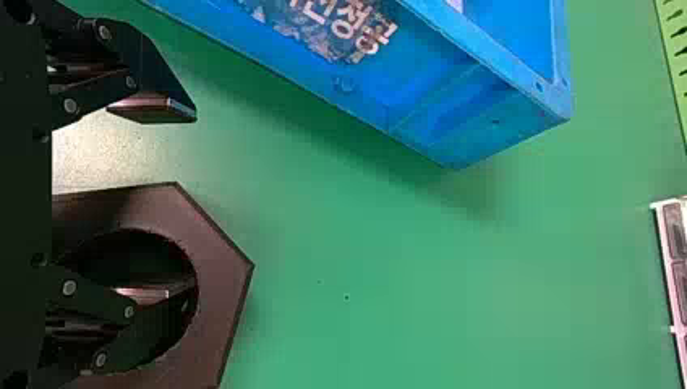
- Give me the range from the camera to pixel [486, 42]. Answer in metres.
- 0.191 metres
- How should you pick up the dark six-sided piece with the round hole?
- Grip it across two opposite flat sides.
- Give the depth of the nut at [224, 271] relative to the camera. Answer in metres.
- 0.145 metres
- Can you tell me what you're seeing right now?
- I see a green surface with a blue plastic bin at the top, a dark hexagonal piece with a round hole by my gripper, and parts of other items along the right edge.
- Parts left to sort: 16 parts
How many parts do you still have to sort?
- 16 parts
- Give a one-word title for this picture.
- Workbench
